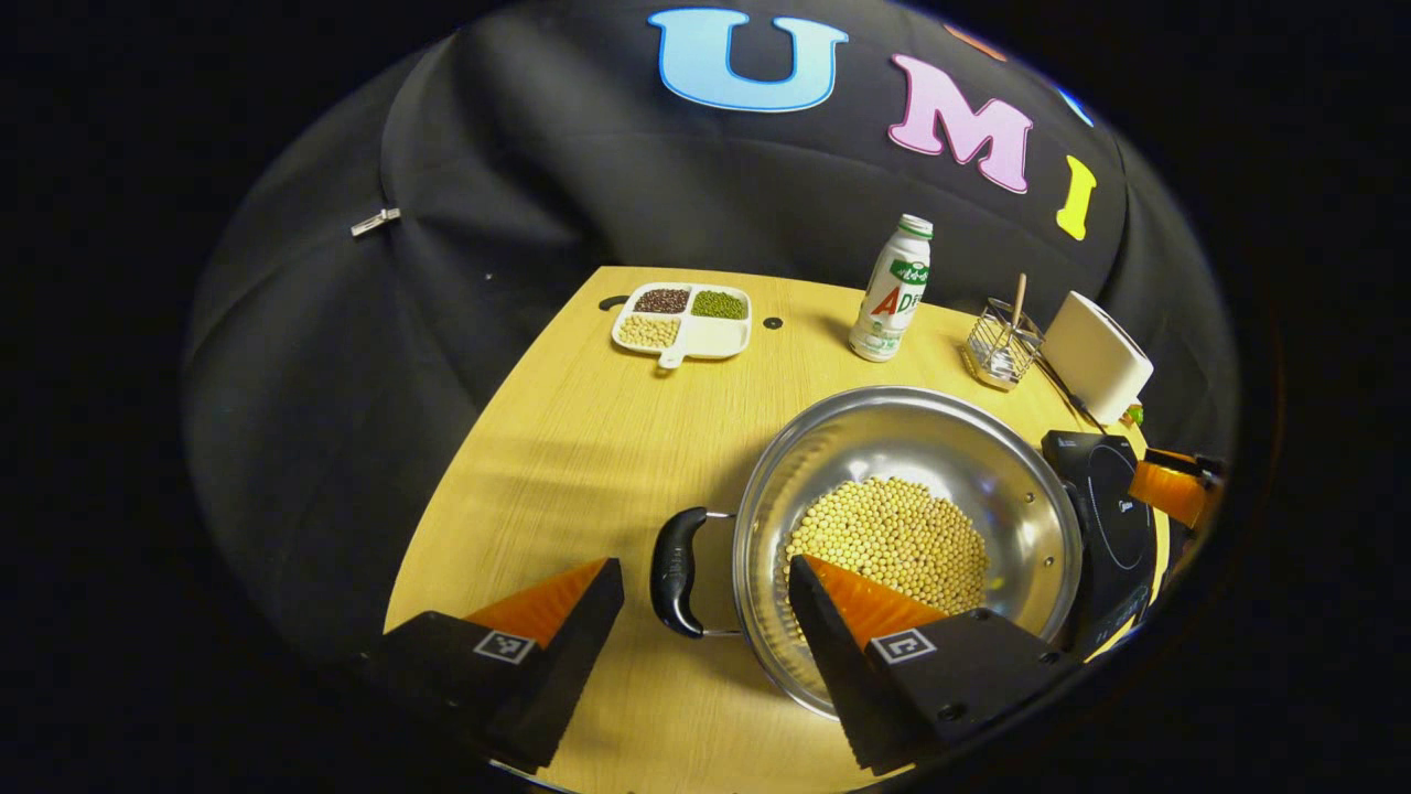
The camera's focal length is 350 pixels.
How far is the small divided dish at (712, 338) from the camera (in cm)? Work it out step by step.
True size ≈ 16.4 cm
Edge pixels: (613, 325), (750, 325)
Apparent size = 750 - 613 = 137 px
Distance = focal length × true size / apparent size = 350 × 16.4 / 137 = 41.9 cm
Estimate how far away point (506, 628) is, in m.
0.077
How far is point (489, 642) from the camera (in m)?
0.063
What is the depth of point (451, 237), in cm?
46.1
